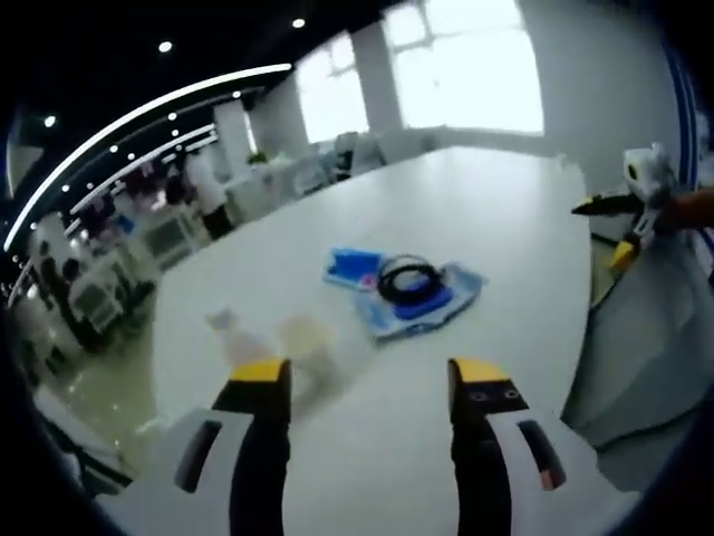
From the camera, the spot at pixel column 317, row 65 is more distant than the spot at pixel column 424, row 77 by 0.95 m.
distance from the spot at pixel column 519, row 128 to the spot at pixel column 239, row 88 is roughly 5.36 m
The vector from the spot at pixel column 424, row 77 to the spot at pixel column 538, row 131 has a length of 1.42 m.
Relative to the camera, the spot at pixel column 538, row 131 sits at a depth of 1.56 m.
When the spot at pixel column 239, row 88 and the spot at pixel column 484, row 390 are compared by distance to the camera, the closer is the spot at pixel column 484, row 390.
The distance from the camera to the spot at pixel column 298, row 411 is 0.27 m.
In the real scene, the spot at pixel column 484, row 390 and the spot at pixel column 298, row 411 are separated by 0.28 m, point to point.
